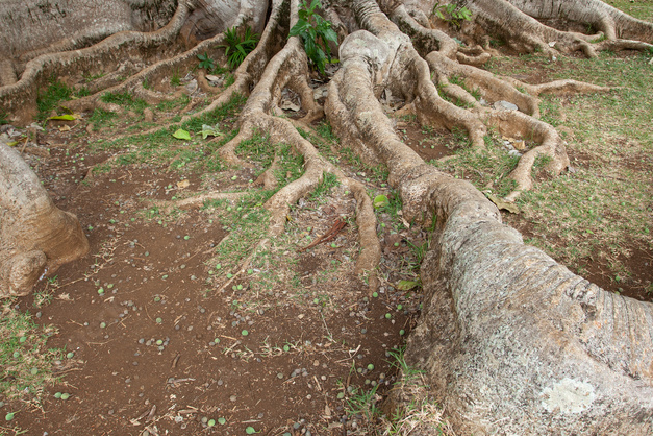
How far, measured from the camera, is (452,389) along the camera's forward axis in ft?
7.00

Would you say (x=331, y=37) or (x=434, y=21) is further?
(x=434, y=21)

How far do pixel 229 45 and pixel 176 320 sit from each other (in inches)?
153

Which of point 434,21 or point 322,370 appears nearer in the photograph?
point 322,370

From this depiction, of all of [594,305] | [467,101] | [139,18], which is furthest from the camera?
[139,18]

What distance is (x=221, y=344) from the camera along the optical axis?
8.64 ft

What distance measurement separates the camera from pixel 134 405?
2.36m

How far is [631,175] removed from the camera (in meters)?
3.83

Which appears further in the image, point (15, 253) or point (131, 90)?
point (131, 90)

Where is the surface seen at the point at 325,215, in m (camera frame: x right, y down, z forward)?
(-0.01, -0.02, 3.44)

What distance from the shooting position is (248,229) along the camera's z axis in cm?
325

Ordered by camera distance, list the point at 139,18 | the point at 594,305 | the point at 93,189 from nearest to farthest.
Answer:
the point at 594,305
the point at 93,189
the point at 139,18

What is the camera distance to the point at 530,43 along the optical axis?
241 inches

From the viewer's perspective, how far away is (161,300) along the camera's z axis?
2875 mm

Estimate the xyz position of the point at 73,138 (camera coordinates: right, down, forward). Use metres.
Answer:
(-2.30, -0.73, 4.52)

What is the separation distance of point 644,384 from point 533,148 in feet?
7.66

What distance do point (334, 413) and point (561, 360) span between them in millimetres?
1004

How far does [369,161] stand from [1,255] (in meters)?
2.51

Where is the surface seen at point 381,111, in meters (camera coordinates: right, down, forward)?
(0.45, -0.88, 4.06)

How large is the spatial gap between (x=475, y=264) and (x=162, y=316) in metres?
1.68

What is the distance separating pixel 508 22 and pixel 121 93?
476cm

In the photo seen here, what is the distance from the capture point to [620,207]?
3.52 metres

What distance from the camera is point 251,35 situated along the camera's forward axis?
19.2 ft
